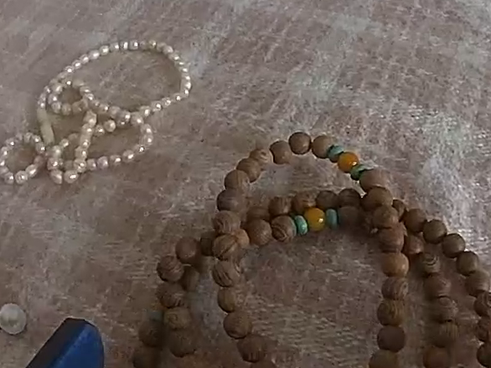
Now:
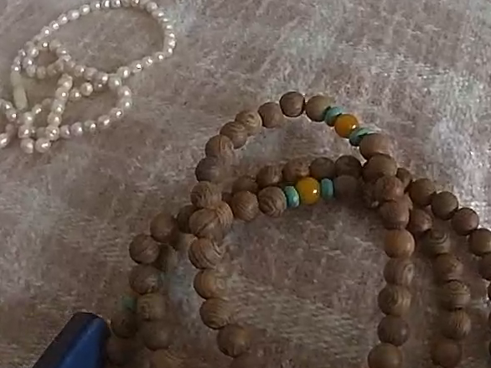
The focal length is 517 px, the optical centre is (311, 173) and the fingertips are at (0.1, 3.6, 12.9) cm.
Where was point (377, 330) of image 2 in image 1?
[376, 340]
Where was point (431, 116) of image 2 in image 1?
[422, 153]
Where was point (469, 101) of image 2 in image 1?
[457, 139]
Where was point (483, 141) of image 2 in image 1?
[469, 175]
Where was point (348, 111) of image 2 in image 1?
[349, 150]
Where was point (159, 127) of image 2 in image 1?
[179, 162]
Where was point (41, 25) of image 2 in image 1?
[64, 64]
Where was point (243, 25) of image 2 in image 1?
[253, 69]
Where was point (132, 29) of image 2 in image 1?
[150, 71]
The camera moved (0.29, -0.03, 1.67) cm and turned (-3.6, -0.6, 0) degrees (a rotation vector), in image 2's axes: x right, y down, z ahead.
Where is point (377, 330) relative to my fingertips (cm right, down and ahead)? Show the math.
Same point in image 1: (376, 340)
Lens distortion: too large to triangulate
Depth by eye ≈ 10.3 cm
Right of the camera = (x - centre x) * depth / focal length = (377 - 311) * 10.3 / 517 = 1.3 cm
Down from the camera = (y - centre y) * depth / focal length = (330 - 173) * 10.3 / 517 = 3.1 cm
Offset = (right, down, depth) - fingertips = (1.3, 3.1, 10.3) - (0.1, 3.6, 12.9) = (1.2, -0.5, -2.6) cm
If I closed now, would that point be between the fingertips? maybe
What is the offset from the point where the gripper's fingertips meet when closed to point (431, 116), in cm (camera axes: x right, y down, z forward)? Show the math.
Same point in image 1: (422, 153)
Lens distortion: small
Without the rotation = (422, 153) rotated by (3.6, 0.6, 0) degrees = (428, 120)
Shift in y = 120 - 116 = 4 px, too small to triangulate
Depth by eye ≈ 14.1 cm
Right of the camera = (x - centre x) * depth / focal length = (431 - 311) * 14.1 / 517 = 3.3 cm
Down from the camera = (y - centre y) * depth / focal length = (116 - 173) * 14.1 / 517 = -1.6 cm
Offset = (right, down, depth) - fingertips = (3.3, -1.6, 14.1) - (0.1, 3.6, 12.9) = (3.2, -5.2, 1.2) cm
If I closed now, would that point be between the fingertips? no
